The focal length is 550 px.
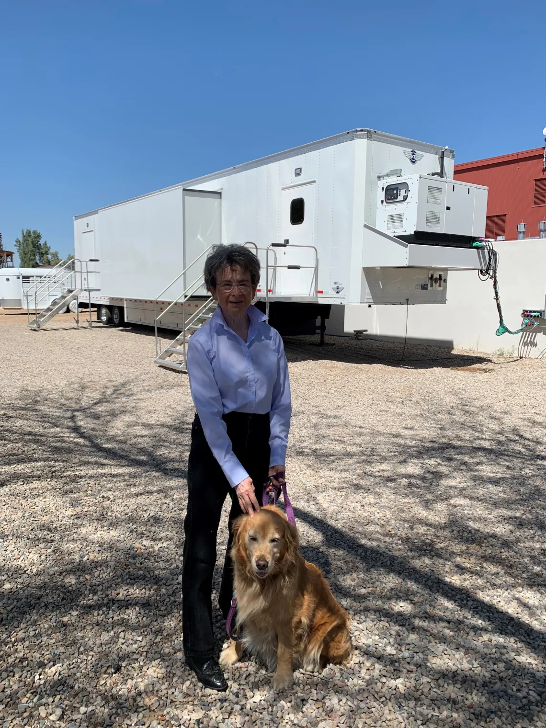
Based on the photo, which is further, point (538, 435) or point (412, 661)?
point (538, 435)

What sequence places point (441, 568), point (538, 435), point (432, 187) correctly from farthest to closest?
point (432, 187) → point (538, 435) → point (441, 568)

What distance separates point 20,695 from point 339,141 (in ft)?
29.4

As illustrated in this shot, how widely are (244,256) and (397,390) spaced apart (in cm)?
643

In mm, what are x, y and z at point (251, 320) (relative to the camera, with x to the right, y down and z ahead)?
(-90, -182, 2322)

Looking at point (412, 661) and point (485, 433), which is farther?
point (485, 433)

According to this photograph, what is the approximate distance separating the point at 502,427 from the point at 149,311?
10.7m

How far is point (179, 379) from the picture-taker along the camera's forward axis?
892cm

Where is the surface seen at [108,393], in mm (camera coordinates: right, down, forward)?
(-2348, 422, 7898)

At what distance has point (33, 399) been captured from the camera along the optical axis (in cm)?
743

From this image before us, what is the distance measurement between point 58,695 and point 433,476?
3385 millimetres

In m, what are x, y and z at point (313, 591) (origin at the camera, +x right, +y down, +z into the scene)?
(0.17, 0.94, 2.27)

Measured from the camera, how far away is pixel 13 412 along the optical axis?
6672 millimetres

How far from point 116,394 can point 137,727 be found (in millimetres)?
6122

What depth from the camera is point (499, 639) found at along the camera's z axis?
2.59m

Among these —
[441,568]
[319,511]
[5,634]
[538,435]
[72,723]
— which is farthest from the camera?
[538,435]

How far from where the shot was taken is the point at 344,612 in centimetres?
242

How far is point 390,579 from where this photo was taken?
3080 millimetres

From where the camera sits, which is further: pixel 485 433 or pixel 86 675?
pixel 485 433

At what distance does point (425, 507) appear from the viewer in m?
4.07

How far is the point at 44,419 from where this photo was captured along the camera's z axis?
6383mm

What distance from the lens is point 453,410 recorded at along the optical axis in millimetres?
7047

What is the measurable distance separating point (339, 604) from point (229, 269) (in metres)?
1.64
